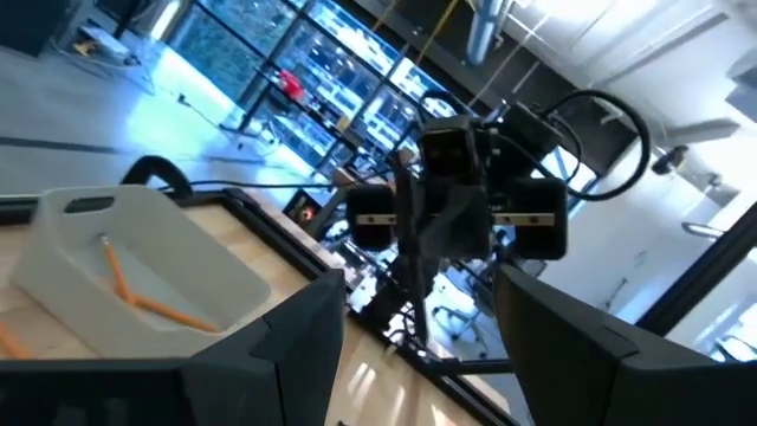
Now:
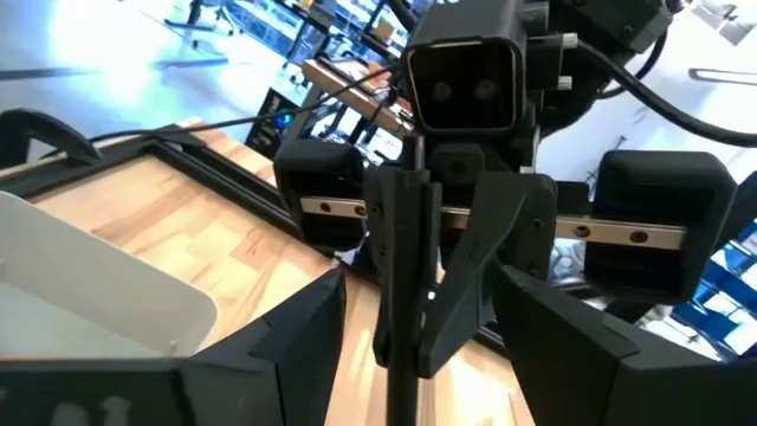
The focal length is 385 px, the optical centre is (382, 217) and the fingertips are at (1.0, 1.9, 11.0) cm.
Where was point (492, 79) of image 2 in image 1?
[459, 148]
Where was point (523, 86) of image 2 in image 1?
[474, 150]
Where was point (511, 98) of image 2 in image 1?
[468, 156]
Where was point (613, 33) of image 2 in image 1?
[531, 143]
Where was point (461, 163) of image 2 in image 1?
[446, 185]
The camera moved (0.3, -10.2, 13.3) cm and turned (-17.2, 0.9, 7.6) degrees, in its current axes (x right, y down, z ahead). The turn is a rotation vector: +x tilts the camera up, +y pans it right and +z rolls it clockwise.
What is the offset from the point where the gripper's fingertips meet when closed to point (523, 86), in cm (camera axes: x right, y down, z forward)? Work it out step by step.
Match in image 1: (474, 150)
Lens distortion: small
With the camera's turn undone = (474, 150) rotated by (17.2, -0.9, -7.6) degrees = (459, 8)
Shift in y = 8 - 86 = -78 px
Pixels from centre = 8 - 217 = -209 px
Depth = (focal length * move down - pixels from centre * move ahead) / shift = (385 * (-10.2) - (-209) * 13.3) / (-78) = (-3927 - (-2779.7)) / (-78) = -1147.3 / (-78) = 14.7 cm
Right of the camera = (x - centre x) * depth / focal length = (523 - 382) * 14.7 / 385 = 5.4 cm
Down from the camera = (y - centre y) * depth / focal length = (86 - 217) * 14.7 / 385 = -5.0 cm
Offset = (right, down, depth) - fingertips = (5.4, -5.0, 14.7) - (1.0, 1.9, 11.0) = (4.4, -6.9, 3.7) cm
Between the fingers? no
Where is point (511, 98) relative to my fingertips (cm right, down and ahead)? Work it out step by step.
Match in image 1: (468, 156)
Lens distortion: small
With the camera's turn undone = (468, 156) rotated by (17.2, -0.9, -7.6) degrees = (452, 16)
Shift in y = 16 - 98 = -82 px
Pixels from centre = 16 - 217 = -201 px
Depth = (focal length * move down - pixels from centre * move ahead) / shift = (385 * (-10.2) - (-201) * 13.3) / (-82) = (-3927 - (-2673.3)) / (-82) = -1253.7 / (-82) = 15.3 cm
Right of the camera = (x - centre x) * depth / focal length = (511 - 382) * 15.3 / 385 = 5.1 cm
Down from the camera = (y - centre y) * depth / focal length = (98 - 217) * 15.3 / 385 = -4.7 cm
Offset = (right, down, depth) - fingertips = (5.1, -4.7, 15.3) - (1.0, 1.9, 11.0) = (4.1, -6.6, 4.3) cm
Between the fingers? no
